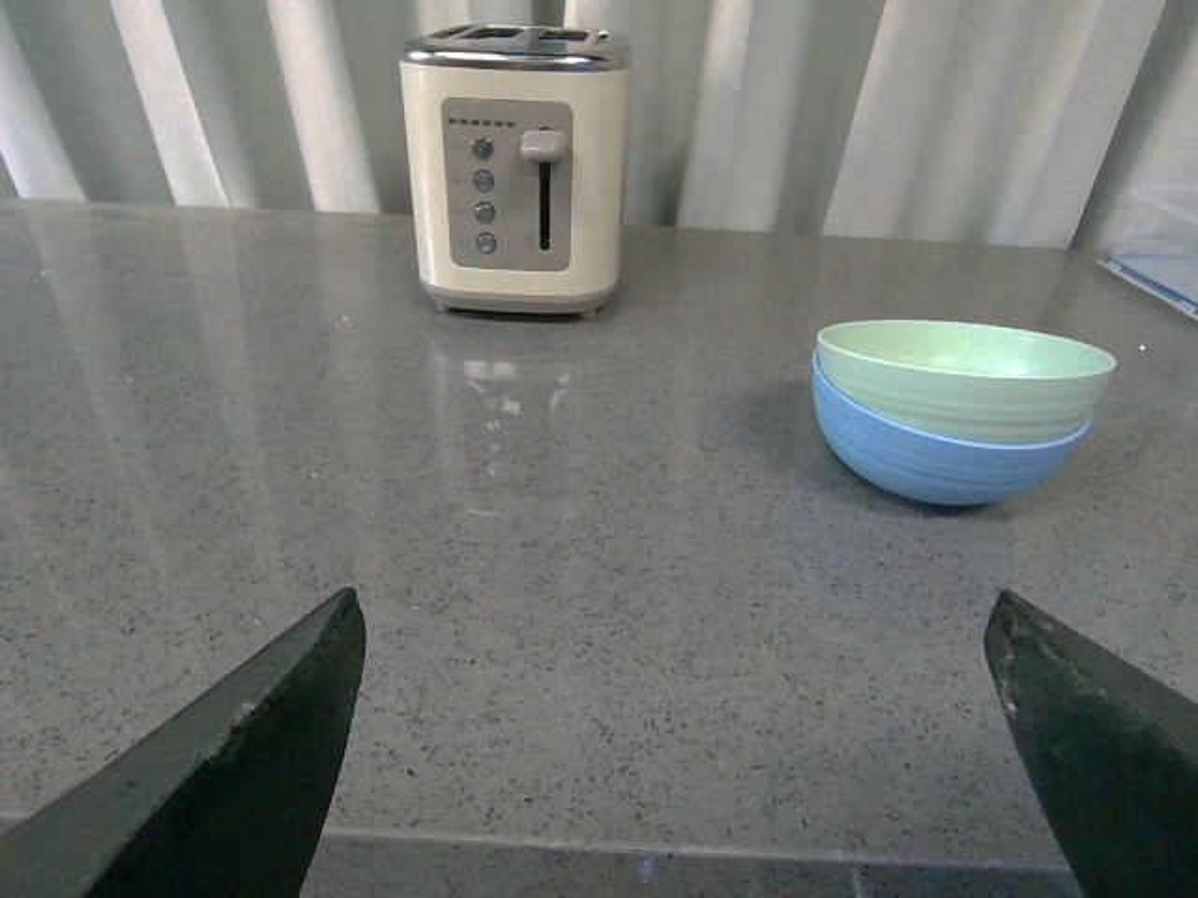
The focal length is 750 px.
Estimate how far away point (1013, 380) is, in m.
0.31
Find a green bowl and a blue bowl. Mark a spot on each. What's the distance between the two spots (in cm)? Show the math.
Green bowl: pixel (949, 378), depth ≈ 31.4 cm
Blue bowl: pixel (912, 463), depth ≈ 34.1 cm
Gap in the image plane ≈ 3.6 cm
Depth gap = 34.1 - 31.4 = 2.7 cm
Straight-line distance = √(gap in the image plane² + depth gap²) = √(3.6² + 2.7²) = 4.5 cm
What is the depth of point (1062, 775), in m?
0.09
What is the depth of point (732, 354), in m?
0.53
